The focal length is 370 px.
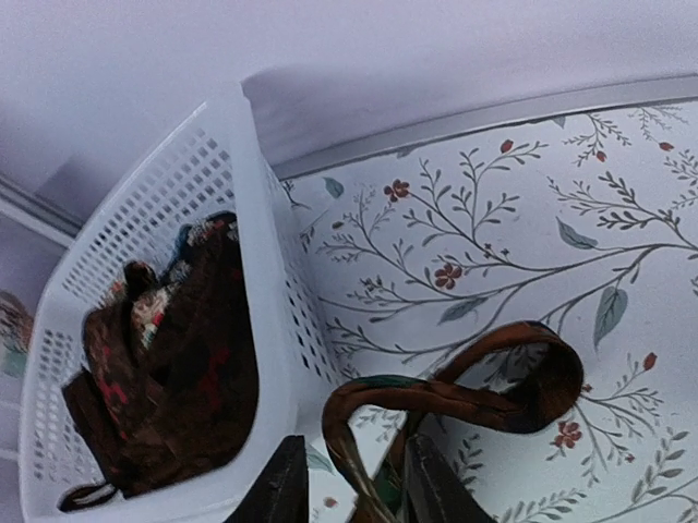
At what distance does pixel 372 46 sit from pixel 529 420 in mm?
240

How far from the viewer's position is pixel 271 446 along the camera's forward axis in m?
0.093

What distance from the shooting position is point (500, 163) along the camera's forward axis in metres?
0.214

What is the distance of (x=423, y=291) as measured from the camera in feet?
0.681

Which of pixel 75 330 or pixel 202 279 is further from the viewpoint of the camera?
pixel 75 330

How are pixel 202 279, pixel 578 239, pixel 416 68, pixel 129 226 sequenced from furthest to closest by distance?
pixel 129 226
pixel 416 68
pixel 202 279
pixel 578 239

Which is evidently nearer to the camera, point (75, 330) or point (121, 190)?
point (121, 190)

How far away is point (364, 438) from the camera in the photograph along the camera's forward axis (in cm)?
18.7

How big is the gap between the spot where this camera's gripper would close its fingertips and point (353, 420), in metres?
0.108

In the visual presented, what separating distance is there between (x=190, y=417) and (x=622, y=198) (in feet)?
0.799

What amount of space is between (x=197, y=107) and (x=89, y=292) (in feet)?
0.779

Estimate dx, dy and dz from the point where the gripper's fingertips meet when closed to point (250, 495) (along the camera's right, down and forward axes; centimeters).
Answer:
(-2.2, -0.4, -3.0)

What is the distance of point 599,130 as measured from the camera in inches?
7.26

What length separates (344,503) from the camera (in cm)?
17.5

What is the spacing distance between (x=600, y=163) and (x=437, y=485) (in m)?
0.196

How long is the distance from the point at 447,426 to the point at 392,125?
228 millimetres

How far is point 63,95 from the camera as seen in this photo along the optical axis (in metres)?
0.279

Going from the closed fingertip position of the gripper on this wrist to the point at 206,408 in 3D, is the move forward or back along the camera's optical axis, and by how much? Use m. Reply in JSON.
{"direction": "forward", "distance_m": 0.057}

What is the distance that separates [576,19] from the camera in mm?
169

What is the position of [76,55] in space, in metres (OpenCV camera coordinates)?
(-0.243, -0.181, 0.233)

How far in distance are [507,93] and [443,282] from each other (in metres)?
0.150

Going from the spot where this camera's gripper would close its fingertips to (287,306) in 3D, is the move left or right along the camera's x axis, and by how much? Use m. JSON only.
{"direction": "left", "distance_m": 0.021}

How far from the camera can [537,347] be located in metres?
0.160

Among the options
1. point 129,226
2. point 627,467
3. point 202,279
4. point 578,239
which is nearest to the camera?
point 627,467

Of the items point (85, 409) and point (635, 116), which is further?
point (85, 409)

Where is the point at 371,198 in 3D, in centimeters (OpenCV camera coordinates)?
(1.4, -4.2, 25.8)

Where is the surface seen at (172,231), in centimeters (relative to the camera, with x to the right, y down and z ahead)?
(-15.9, -2.5, 30.7)
